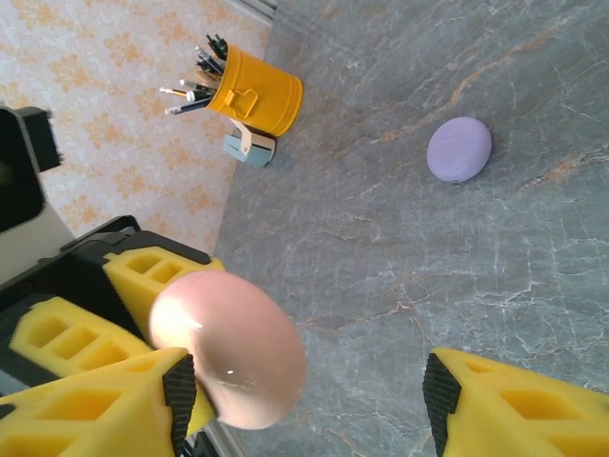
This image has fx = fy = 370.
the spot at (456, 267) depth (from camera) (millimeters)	273
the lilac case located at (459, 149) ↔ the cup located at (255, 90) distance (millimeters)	306
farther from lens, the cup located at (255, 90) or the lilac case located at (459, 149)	cup
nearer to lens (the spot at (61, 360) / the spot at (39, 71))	spot at (61, 360)
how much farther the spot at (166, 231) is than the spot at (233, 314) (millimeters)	611
